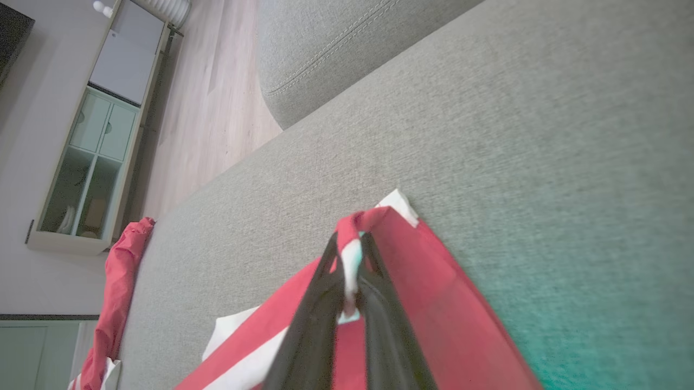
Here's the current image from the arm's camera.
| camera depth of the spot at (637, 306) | 75 millimeters |
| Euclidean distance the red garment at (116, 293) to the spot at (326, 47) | 447 millimeters |
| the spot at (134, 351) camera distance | 325 millimeters |
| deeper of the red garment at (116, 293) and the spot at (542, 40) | The red garment at (116, 293) |
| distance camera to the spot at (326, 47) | 305 millimeters |
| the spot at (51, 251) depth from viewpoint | 1548 millimeters |
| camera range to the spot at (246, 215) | 228 millimeters |
